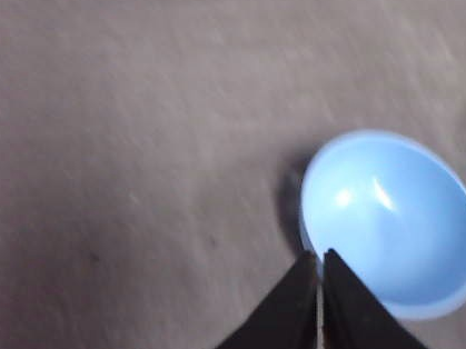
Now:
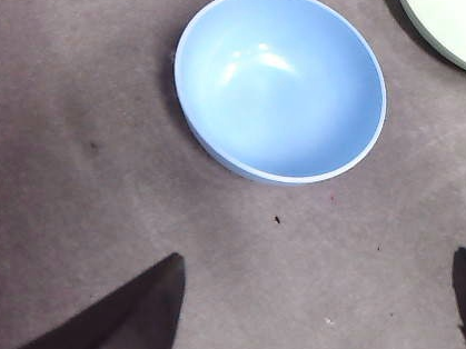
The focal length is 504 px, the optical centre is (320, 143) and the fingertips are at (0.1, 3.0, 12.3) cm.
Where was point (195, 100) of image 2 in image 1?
[313, 221]
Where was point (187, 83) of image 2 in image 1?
[308, 204]
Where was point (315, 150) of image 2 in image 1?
[414, 287]
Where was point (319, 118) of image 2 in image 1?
[417, 258]
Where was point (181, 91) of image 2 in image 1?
[305, 209]
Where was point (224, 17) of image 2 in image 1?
[348, 153]
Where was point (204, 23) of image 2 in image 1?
[331, 157]
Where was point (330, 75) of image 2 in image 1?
[433, 221]
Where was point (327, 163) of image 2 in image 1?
[424, 301]
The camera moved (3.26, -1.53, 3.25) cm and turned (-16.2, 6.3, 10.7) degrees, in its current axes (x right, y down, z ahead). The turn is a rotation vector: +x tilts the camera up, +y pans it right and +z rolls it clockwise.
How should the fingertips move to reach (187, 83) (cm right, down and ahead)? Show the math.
In image 1: (308, 204)
Lens distortion: small
Corrected for the turn = (308, 204) rotated by (16.2, -6.3, -10.7) degrees = (250, 68)
Parallax in x = 250 − 187 = 63 px
Pixels from centre = 250 − 320 = -70 px
Depth = (focal length × move right − pixels from centre × move ahead) / parallax = (504 × 3.26 − (-70) × 3.25) / 63 = (1643.04 − (-227.5)) / 63 = 1870.54 / 63 = 29.7 cm
Right of the camera = (x − centre x) × depth / focal length = (187 − 320) × 29.7 / 504 = -7.8 cm
Down from the camera = (y − centre y) × depth / focal length = (83 − 143) × 29.7 / 504 = -3.5 cm
Offset = (right, down, depth) − fingertips = (-7.8, -3.5, 29.7) − (0.1, 3.0, 12.3) = (-7.9, -6.5, 17.4) cm
Between the fingers? no
